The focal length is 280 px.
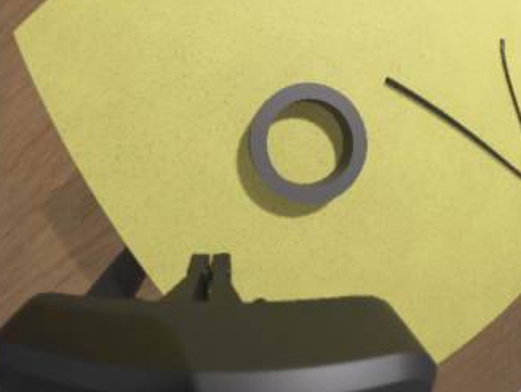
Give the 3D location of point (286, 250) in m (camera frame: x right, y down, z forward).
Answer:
(0.027, 0.054, 0.275)

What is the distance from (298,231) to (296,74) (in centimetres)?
14.8

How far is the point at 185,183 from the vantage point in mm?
251

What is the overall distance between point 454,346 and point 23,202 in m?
1.595

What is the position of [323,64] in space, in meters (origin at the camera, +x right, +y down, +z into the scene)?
(0.060, -0.122, 0.240)

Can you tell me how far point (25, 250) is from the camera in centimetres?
103.4

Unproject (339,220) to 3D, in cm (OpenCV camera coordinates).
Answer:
(7.9, 2.3, 27.4)

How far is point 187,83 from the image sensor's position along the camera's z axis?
23.2 centimetres

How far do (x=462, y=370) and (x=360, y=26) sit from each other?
260.2 cm

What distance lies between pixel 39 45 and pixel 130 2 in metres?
0.110

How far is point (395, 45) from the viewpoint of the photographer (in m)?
0.240

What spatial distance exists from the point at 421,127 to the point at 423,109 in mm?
20

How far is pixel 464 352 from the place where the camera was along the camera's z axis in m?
1.515

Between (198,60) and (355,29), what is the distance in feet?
0.505

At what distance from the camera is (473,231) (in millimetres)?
299

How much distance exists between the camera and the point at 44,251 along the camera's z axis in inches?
41.26

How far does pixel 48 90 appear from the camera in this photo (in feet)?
0.701

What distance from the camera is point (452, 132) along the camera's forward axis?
0.266 m
